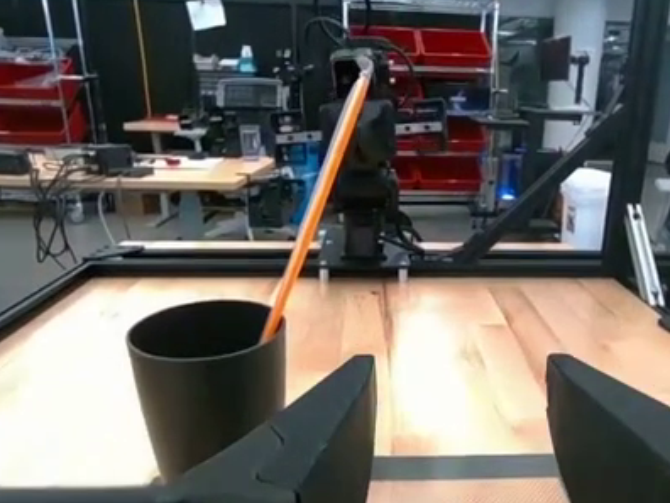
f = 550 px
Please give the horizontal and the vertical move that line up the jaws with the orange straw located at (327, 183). left by 2.3 inches and up by 0.3 inches
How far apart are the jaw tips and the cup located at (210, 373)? 6.9 inches
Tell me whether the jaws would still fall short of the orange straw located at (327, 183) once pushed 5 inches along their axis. yep
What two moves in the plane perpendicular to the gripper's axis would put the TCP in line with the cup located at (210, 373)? left by 4.1 inches and down by 2.6 inches
